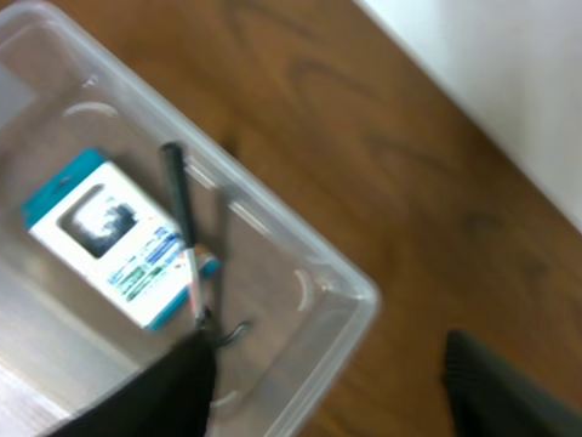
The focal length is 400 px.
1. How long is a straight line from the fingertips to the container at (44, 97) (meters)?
0.370 meters
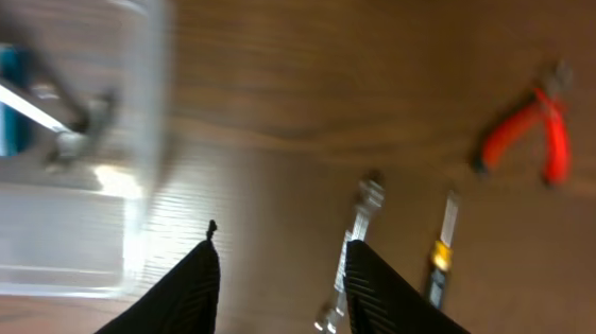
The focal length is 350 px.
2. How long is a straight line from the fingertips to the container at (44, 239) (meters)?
0.282 meters
